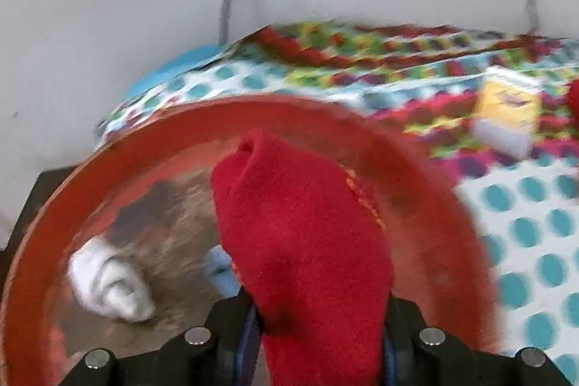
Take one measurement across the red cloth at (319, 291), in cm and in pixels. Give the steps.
Actual size ≈ 4.1 cm
Endpoints: (259, 313), (392, 267)
Size in pixels = √((392 − 259)² + (313 − 267)²) = 141 px
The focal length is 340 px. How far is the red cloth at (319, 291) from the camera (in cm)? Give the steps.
Depth = focal length × actual size / size in pixels = 340 × 4.1 / 141 = 9.9 cm
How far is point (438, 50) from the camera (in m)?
0.35
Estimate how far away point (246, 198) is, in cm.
9.4
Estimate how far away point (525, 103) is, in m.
0.24
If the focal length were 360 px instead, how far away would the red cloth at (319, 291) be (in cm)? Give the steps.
Depth = focal length × actual size / size in pixels = 360 × 4.1 / 141 = 10.5 cm
